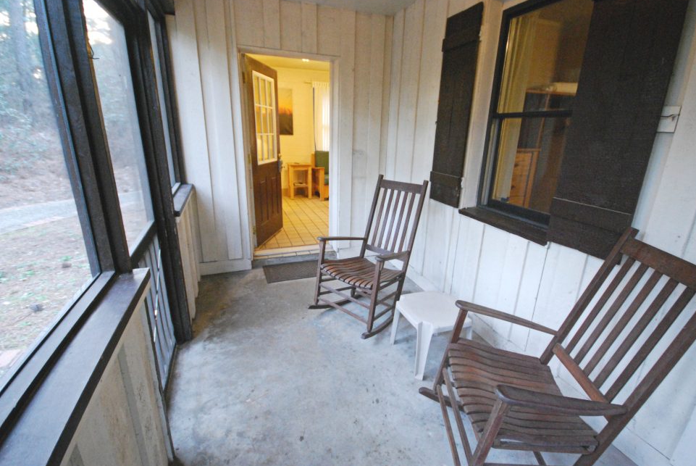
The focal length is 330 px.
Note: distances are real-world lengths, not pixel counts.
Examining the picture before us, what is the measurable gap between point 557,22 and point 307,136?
563 centimetres

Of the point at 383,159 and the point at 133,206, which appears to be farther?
the point at 383,159

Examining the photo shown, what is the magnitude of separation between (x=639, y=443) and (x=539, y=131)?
166cm

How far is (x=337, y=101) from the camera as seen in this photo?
339 cm

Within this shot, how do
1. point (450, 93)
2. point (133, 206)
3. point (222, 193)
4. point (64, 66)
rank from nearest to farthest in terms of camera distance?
point (64, 66), point (133, 206), point (450, 93), point (222, 193)

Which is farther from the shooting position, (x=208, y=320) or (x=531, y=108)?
(x=208, y=320)

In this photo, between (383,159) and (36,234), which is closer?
(36,234)

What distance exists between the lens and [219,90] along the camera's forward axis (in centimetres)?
291

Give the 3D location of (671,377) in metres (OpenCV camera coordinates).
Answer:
(1.32, 0.59, 1.32)

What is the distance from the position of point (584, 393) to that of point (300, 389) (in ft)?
4.96

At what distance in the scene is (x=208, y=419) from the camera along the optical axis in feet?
5.42

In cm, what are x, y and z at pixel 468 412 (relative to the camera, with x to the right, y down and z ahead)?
(47, 69, 125)

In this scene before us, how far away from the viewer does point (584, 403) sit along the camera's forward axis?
3.53 feet

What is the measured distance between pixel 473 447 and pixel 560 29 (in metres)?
2.29

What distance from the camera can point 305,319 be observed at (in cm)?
254

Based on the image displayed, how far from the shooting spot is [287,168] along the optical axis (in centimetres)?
695

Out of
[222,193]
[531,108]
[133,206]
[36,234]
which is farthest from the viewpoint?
[222,193]

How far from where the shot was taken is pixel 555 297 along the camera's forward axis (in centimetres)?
178

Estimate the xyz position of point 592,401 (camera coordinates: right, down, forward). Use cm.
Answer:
(86, 59, 114)

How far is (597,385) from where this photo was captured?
1.28 metres

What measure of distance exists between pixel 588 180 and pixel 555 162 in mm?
393

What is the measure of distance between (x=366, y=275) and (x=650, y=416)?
1.66 meters

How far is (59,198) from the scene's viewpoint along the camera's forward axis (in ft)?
3.00
